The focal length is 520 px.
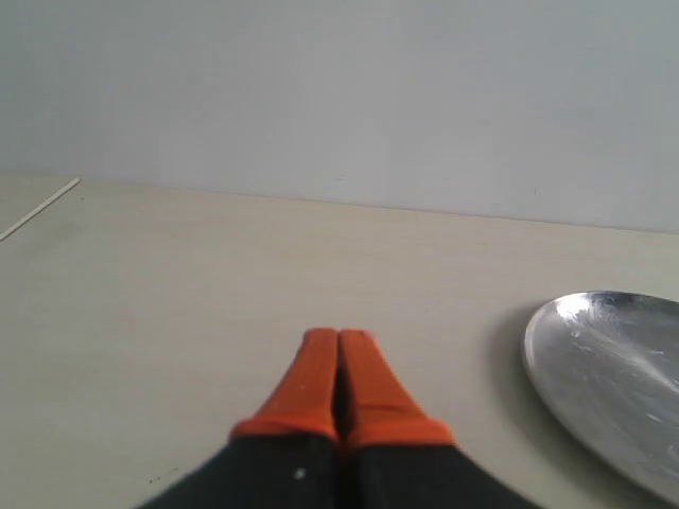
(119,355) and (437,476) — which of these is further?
(119,355)

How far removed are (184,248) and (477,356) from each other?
1.028 ft

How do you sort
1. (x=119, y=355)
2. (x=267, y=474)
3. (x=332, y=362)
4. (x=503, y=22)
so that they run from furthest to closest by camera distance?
(x=503, y=22) → (x=119, y=355) → (x=332, y=362) → (x=267, y=474)

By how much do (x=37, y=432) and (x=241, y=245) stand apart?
0.271m

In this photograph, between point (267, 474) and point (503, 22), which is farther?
point (503, 22)

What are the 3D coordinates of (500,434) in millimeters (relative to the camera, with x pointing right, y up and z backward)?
(112, -140, -362)

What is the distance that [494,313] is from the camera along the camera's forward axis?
491 millimetres

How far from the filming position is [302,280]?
0.514 meters

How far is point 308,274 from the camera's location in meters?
0.525

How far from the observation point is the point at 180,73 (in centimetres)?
61.5

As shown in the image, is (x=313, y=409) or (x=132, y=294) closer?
(x=313, y=409)

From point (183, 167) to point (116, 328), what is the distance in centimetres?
29.3

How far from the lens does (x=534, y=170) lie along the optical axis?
65.5 cm

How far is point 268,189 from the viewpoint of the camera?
682 mm

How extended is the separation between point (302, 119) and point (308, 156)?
0.048 meters

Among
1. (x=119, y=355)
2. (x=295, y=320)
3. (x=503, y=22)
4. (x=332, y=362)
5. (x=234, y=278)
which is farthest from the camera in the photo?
(x=503, y=22)

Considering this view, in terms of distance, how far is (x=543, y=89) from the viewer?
1.992ft

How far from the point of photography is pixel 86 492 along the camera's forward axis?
30.0cm

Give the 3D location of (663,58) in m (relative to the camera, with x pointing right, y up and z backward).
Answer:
(0.362, 0.191, -0.586)

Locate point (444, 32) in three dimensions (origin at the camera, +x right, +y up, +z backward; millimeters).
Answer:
(118, 220, -582)

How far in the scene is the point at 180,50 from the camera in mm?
603

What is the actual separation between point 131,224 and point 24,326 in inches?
7.38

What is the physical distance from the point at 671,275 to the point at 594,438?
1.027ft
